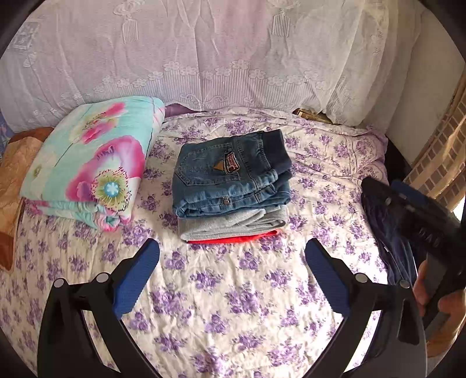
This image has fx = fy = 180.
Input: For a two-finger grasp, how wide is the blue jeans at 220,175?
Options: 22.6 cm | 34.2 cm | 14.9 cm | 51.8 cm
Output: 22.6 cm
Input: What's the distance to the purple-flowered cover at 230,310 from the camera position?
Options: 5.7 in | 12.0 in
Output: 12.0 in
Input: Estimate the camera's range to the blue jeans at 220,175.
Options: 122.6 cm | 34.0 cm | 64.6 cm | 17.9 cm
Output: 34.0 cm
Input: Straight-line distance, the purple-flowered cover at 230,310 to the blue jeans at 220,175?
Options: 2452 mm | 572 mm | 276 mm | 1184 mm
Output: 276 mm
